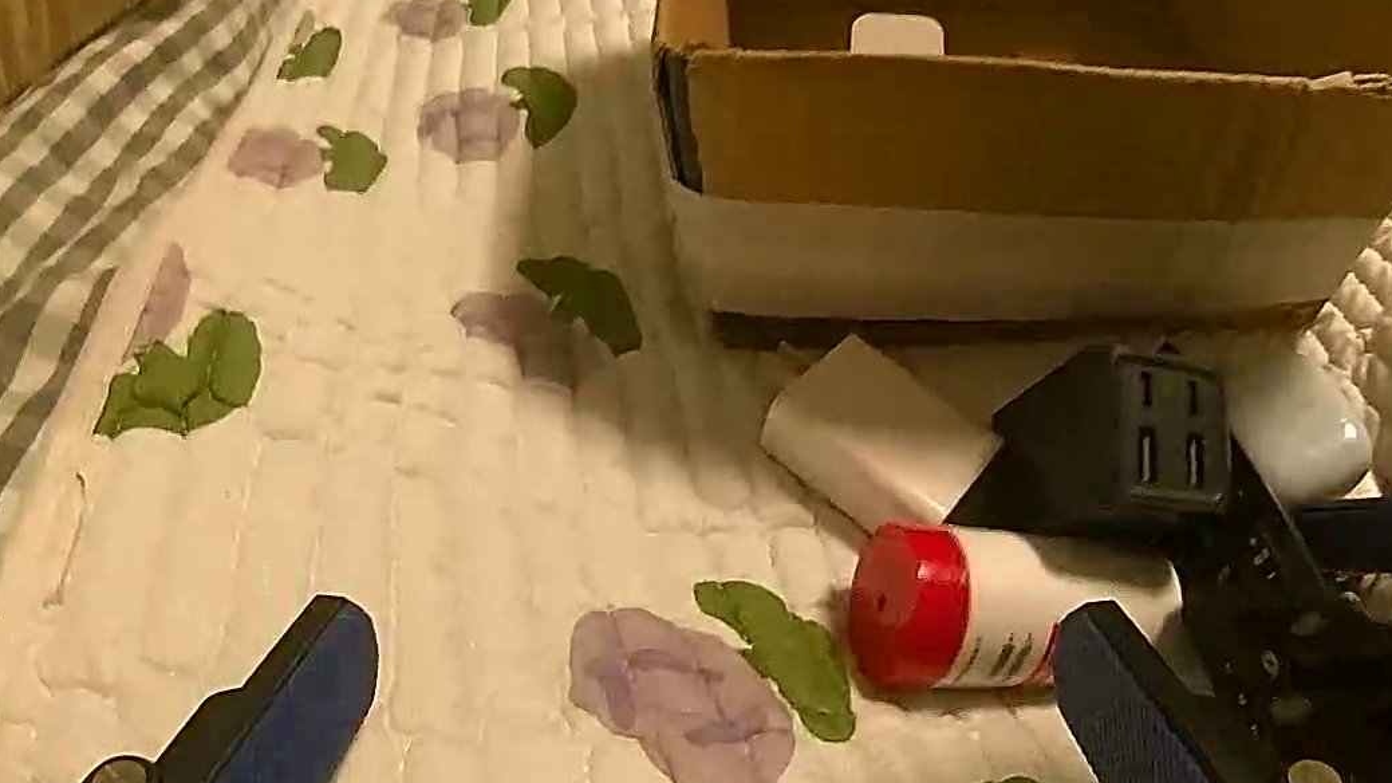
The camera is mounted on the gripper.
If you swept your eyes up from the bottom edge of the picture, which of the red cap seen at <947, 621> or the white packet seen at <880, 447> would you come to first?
the red cap
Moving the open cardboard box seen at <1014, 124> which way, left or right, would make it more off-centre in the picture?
right
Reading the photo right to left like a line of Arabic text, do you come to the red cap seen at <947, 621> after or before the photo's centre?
before
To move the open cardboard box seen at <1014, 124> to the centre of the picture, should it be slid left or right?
left
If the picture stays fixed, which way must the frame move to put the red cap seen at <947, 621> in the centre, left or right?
right
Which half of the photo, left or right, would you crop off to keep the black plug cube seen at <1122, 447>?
left
